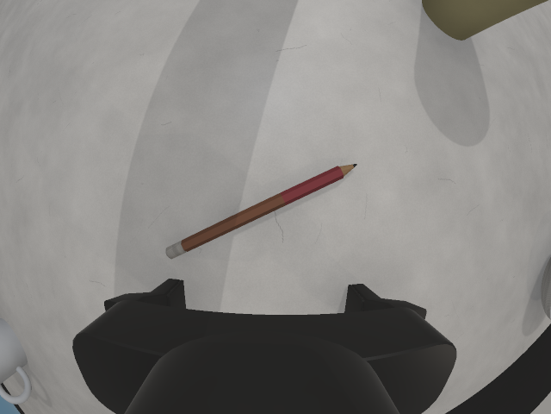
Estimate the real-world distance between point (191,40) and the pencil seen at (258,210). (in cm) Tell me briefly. Close to 11.3 centimeters.
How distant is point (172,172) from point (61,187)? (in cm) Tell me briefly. Around 9.6 centimeters.
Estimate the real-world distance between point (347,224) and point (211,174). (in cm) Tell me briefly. Approximately 7.8 centimeters.
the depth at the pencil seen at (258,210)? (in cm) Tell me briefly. About 11.7 centimeters.
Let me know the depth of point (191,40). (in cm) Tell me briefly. Roughly 11.7 centimeters.
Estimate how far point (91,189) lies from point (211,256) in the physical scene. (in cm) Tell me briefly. Estimated: 9.2 centimeters.
